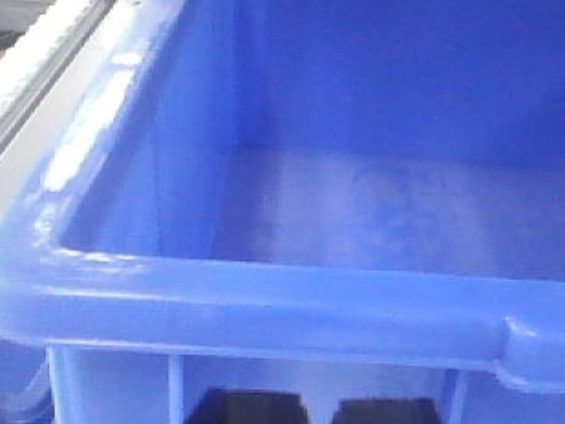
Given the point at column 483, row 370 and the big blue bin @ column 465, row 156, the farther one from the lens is the big blue bin @ column 465, row 156.
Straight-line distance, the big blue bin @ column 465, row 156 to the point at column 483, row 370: 47.9 centimetres.
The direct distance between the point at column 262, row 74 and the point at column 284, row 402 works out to 54.1 centimetres.
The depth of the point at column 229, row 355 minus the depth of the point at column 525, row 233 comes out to -38.0 centimetres.
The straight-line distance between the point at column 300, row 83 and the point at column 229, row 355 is 46.1 centimetres.
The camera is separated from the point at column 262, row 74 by 64.0 centimetres.
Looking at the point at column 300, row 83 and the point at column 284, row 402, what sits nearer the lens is the point at column 284, row 402.
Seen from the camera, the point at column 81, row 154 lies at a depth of 25.8 centimetres.
